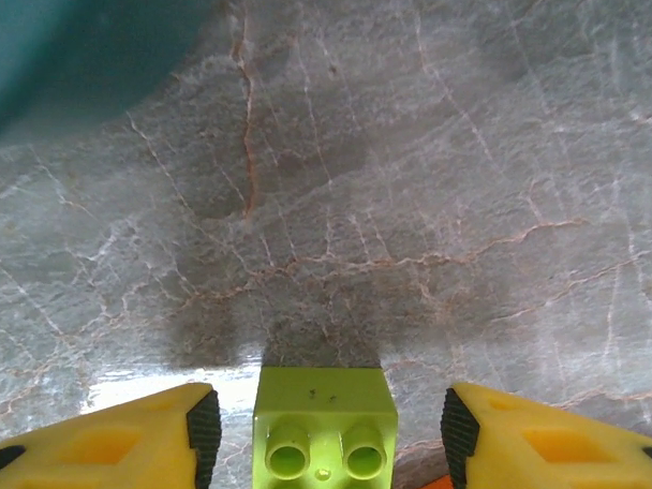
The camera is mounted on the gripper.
Distance (the table at (x=431, y=184), the lime brick at (x=323, y=402)) ... 5.5 cm
Distance (the spot at pixel (x=27, y=262), the spot at pixel (x=533, y=166)) ... 12.0 cm
Distance (the spot at pixel (x=426, y=79), the spot at pixel (x=267, y=195)) ... 4.4 cm
Distance (the spot at pixel (x=40, y=410), the spot at pixel (x=260, y=104)) ... 9.4 cm
the lime brick at (x=323, y=402) distance from lens ... 9.3 cm
the table at (x=431, y=184) range from camera ... 9.8 cm
the spot at pixel (x=27, y=262) observed depth ... 9.7 cm
